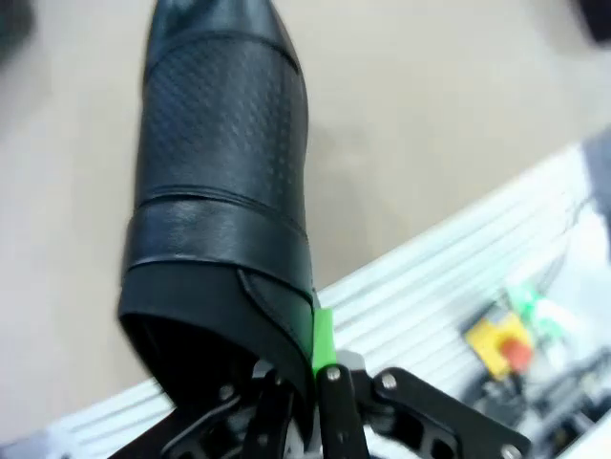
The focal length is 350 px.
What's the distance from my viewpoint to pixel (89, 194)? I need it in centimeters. 25.0 centimeters
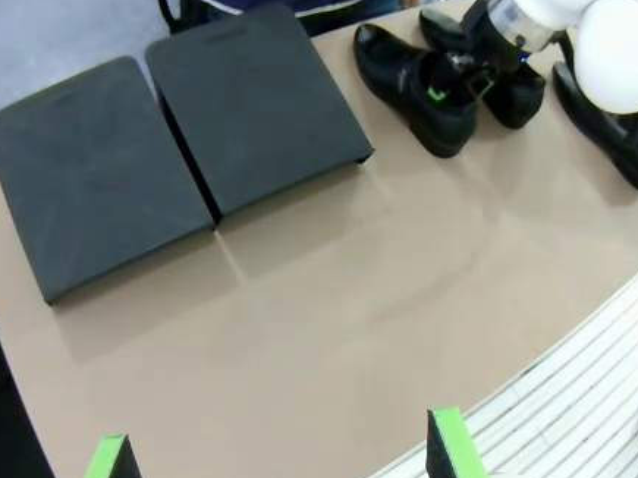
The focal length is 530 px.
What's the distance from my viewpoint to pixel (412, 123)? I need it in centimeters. 74.7 centimeters
